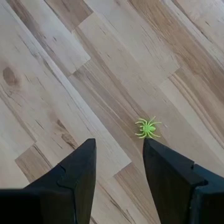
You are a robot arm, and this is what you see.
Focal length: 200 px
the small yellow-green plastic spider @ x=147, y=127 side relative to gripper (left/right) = right
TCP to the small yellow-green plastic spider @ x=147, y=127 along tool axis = 6 inches
